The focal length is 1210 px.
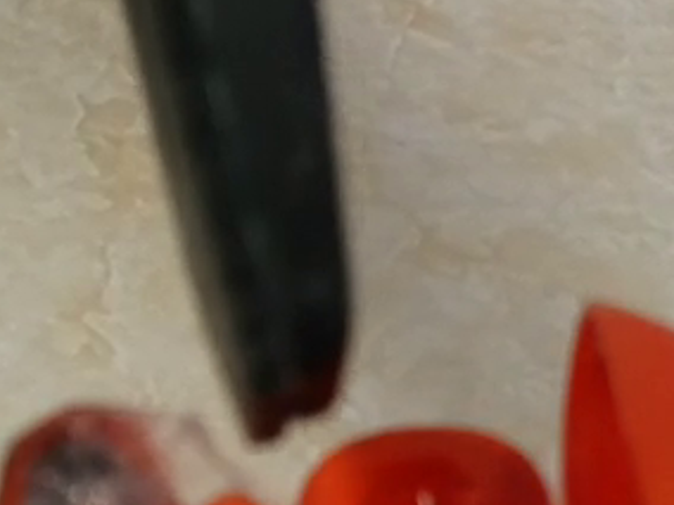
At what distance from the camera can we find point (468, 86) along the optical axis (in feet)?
1.983

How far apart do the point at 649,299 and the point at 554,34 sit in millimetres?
210

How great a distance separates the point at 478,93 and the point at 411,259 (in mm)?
137

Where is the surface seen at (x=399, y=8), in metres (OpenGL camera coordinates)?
(0.034, 0.134, -0.655)

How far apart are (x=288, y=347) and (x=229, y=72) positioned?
1.3 cm

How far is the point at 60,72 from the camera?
1.854 feet

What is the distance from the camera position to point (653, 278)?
0.512 meters

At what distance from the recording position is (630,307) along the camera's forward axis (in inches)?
19.52

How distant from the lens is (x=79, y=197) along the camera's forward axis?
500 mm

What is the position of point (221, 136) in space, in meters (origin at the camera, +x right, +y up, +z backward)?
(-0.005, 0.005, -0.057)

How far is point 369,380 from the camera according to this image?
17.60 inches

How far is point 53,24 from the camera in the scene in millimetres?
595

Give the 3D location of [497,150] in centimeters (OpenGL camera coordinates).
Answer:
(7.6, 4.8, -56.6)

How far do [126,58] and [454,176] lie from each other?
0.171 metres

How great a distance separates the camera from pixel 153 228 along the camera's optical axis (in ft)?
1.616

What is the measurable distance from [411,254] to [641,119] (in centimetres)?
17.5

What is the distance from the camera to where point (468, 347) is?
467 millimetres
